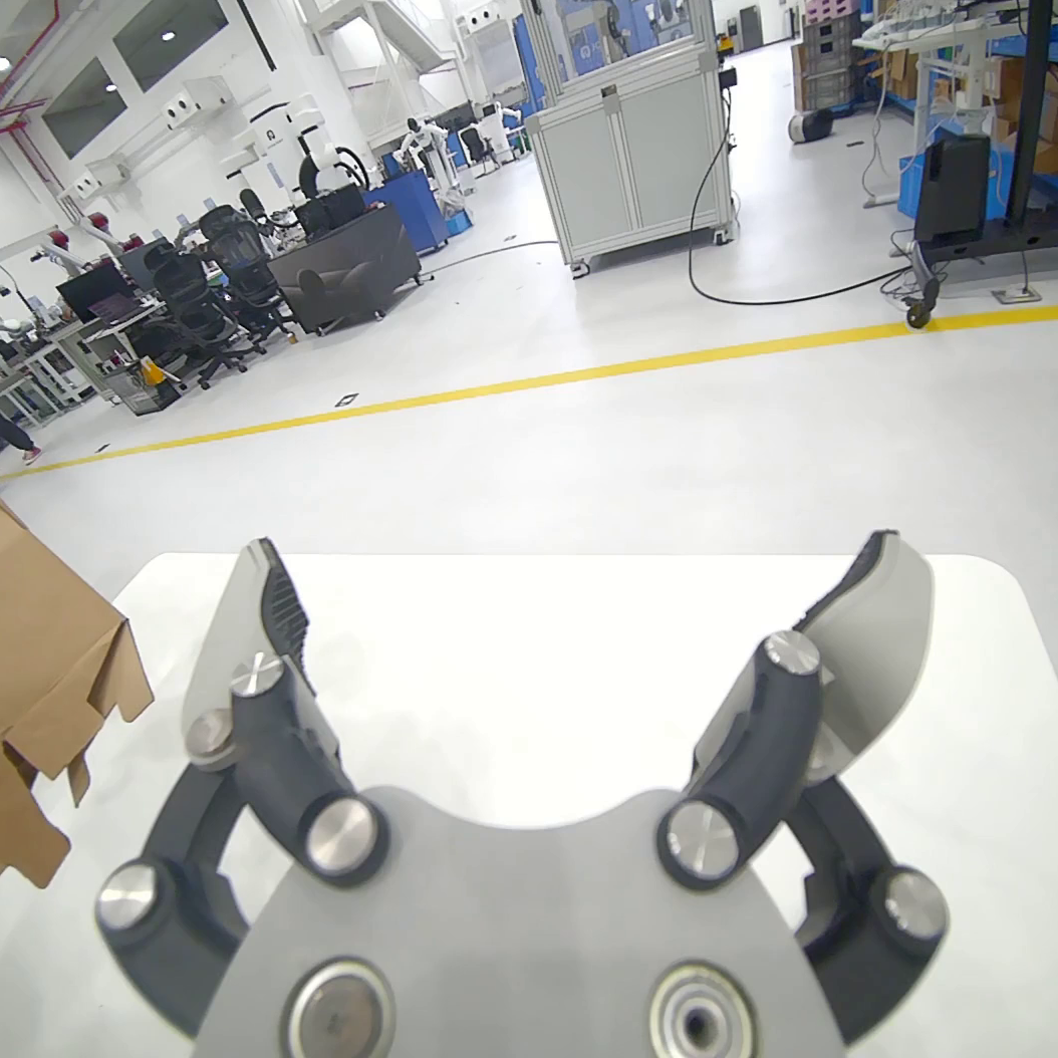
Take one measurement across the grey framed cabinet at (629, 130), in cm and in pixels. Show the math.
Physical size: about 87.0 cm
Opposite edges: (530, 139), (725, 123)
Apparent size = sqrt((725 - 530)^2 + (139 - 123)^2) = 196 px
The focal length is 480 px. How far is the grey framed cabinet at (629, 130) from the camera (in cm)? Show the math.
Distance from the camera = focal length * physical size / apparent size = 480 * 87.0 / 196 = 213.1 cm
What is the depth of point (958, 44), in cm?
140.3
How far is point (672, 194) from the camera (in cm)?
220.7
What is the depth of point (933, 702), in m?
0.270
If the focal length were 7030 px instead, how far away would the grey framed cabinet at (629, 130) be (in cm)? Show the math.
Distance from the camera = focal length * physical size / apparent size = 7030 * 87.0 / 196 = 3120.5 cm
